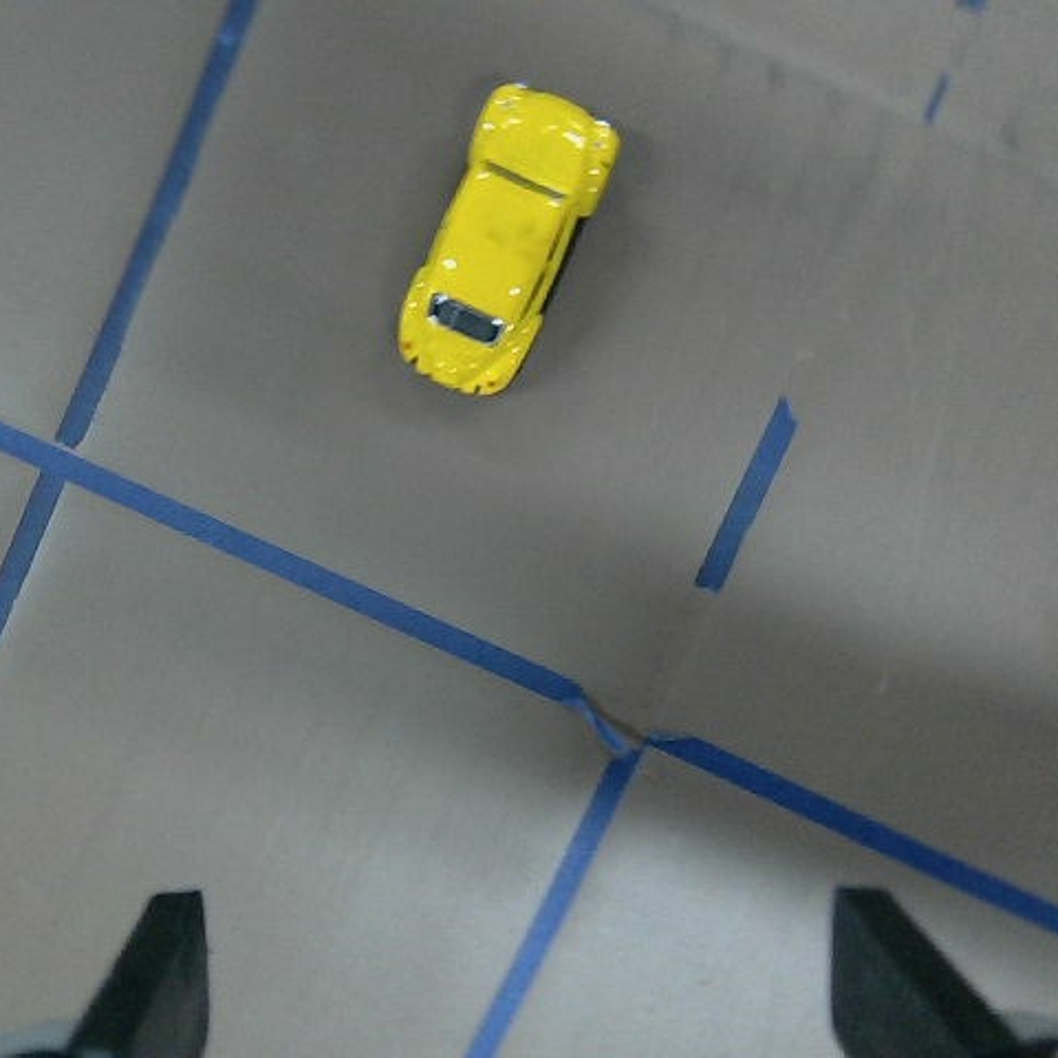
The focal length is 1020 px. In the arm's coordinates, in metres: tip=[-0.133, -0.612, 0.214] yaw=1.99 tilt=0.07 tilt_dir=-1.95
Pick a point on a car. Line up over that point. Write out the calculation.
Car: at (534, 181)
Where the gripper would land: (507, 652)
Error right in the image ≈ 0.010 m
Error up in the image ≈ 0.169 m
Image right, in the arm's axes = (cos(yaw), sin(yaw)) = (cos(1.99), sin(1.99)) = (-0.407, 0.913)
Image up, in the arm's axes = (-sin(yaw), cos(yaw)) = (-0.913, -0.407)
Move = error right × image right + error up × image up = 0.010 × (-0.407, 0.913) + 0.169 × (-0.913, -0.407) = (-0.158, -0.060) m
Goal = tip + move = (-0.133, -0.612) + (-0.158, -0.060) = (-0.291, -0.672) m
Distance to move = √((-0.158)² + (-0.060)²) = 0.169 m
Lined up already (within 0.02 m)? 0.169 ≥ 0.02, so no
